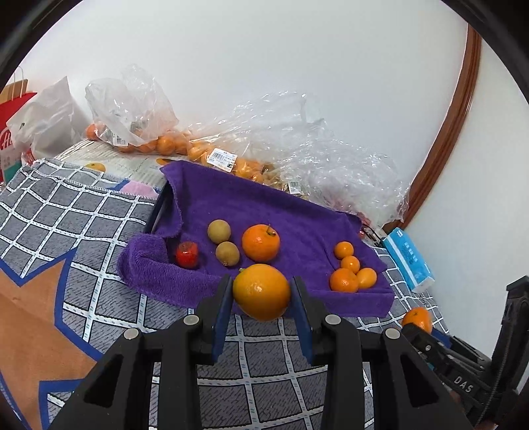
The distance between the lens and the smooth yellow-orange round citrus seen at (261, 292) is 10 centimeters.
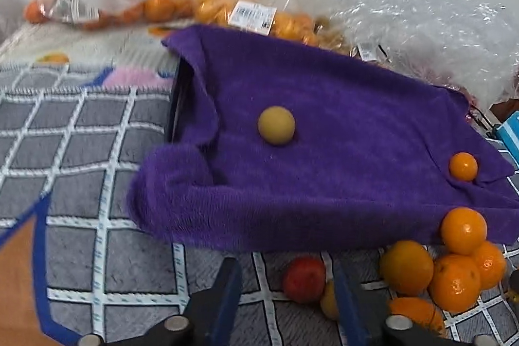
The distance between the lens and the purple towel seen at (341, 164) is 23 centimeters.
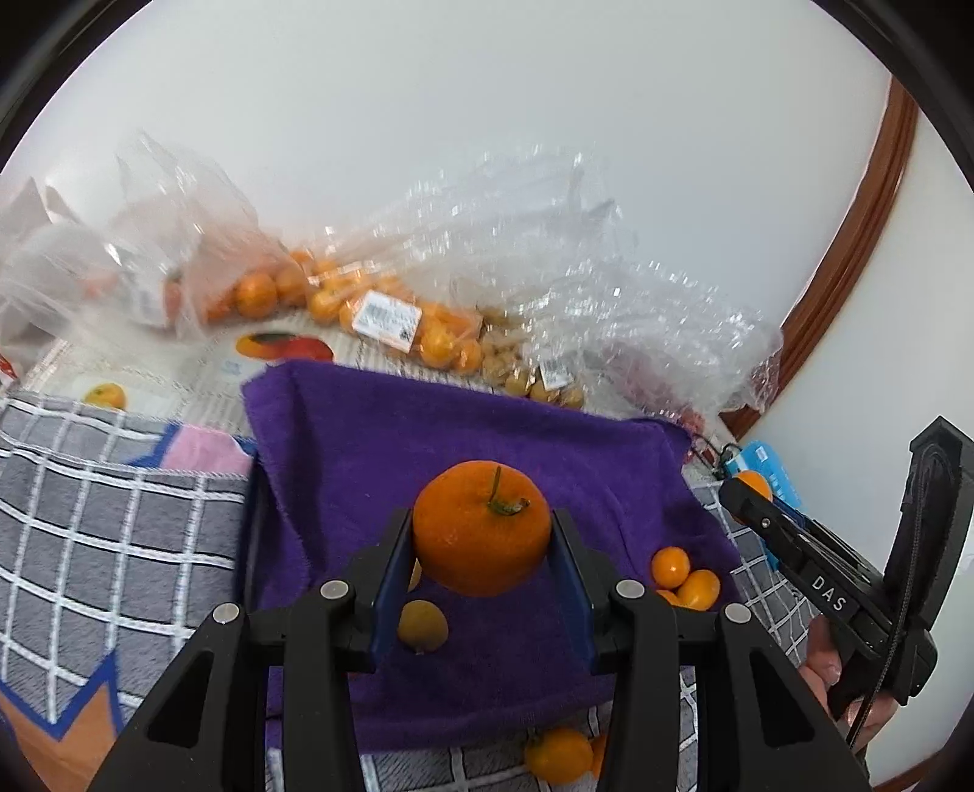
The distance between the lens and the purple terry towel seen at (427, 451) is 25 centimeters.
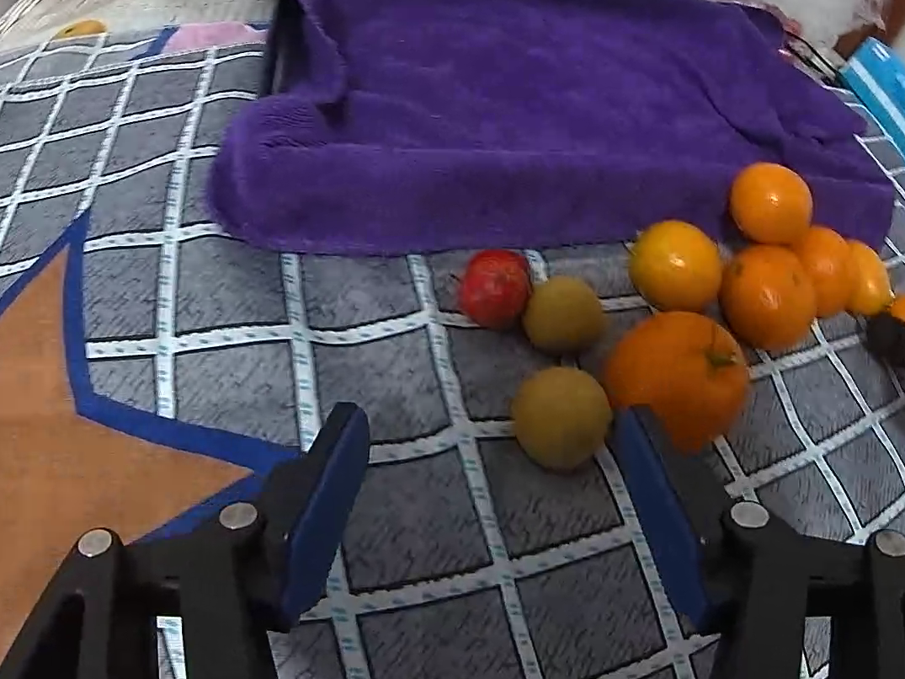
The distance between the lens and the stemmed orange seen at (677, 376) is 13 centimeters.
